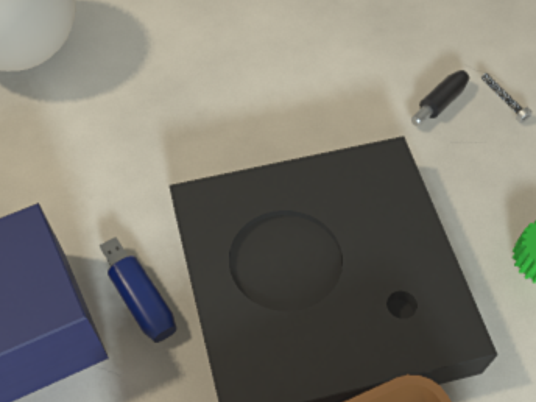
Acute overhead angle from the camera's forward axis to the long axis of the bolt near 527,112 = 34 deg
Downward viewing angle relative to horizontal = 57 deg
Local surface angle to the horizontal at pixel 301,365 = 0 deg
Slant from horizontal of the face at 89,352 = 90 deg
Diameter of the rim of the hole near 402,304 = 1 cm
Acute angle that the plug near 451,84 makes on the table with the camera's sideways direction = 47 deg
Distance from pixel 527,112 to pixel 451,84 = 4 cm
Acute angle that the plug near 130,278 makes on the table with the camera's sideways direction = 57 deg
